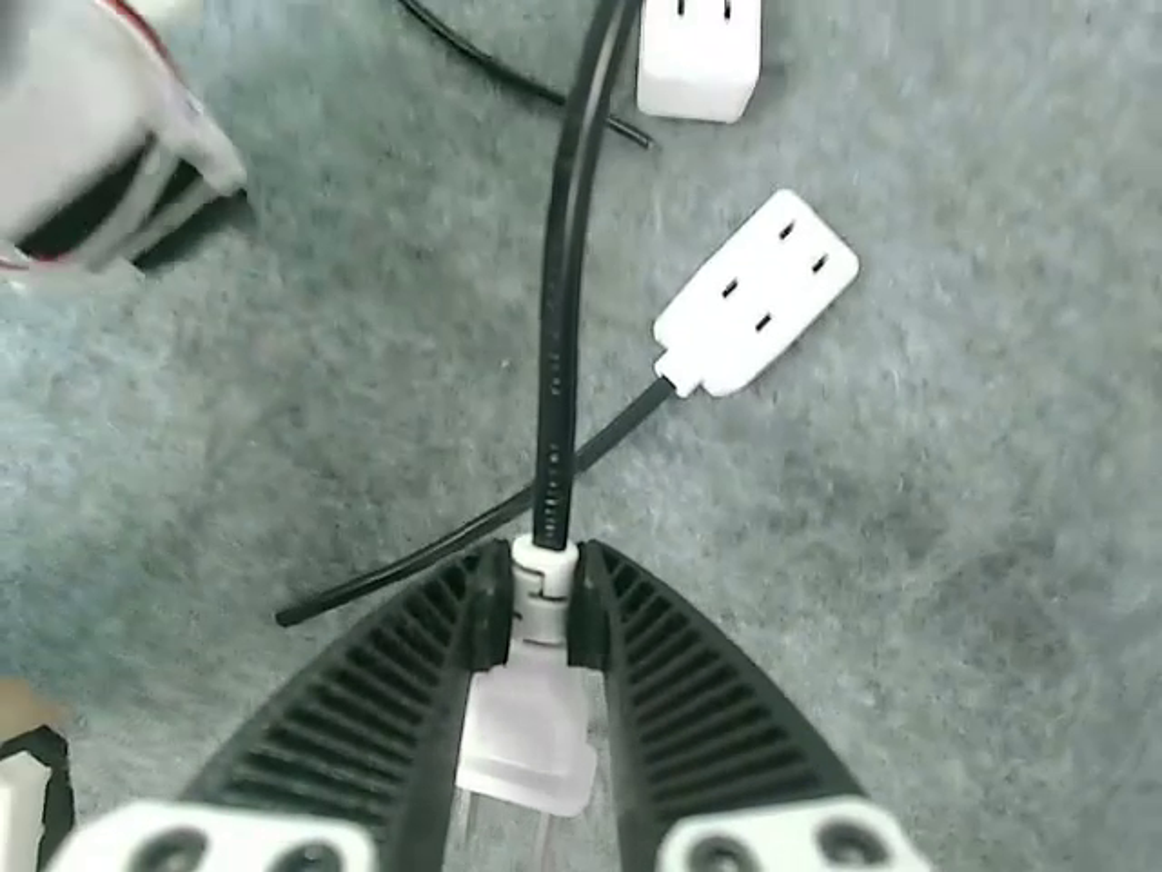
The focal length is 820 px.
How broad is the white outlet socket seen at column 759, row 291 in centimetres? About 3.2 centimeters, judging by the image.
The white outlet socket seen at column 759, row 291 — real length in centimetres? 5.9 centimeters.
